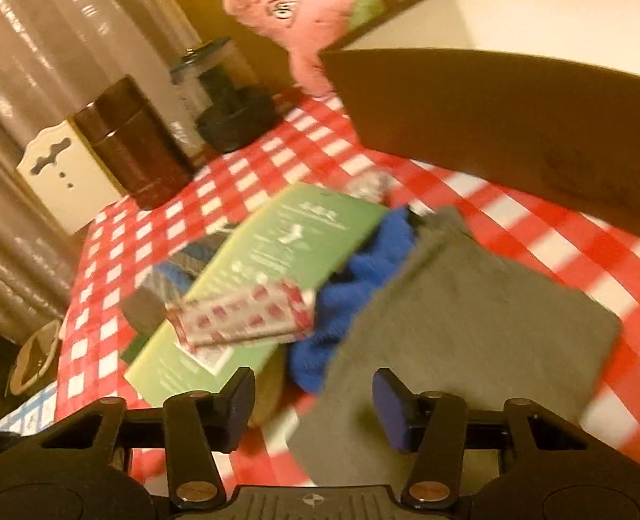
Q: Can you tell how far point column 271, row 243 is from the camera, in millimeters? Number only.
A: 290
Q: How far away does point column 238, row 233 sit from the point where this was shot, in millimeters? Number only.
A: 308
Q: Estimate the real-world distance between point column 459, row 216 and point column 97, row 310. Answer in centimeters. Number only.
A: 42.5
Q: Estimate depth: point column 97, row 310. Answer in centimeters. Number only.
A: 44.2
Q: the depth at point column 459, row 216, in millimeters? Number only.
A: 290
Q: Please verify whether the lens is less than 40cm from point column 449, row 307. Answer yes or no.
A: Yes
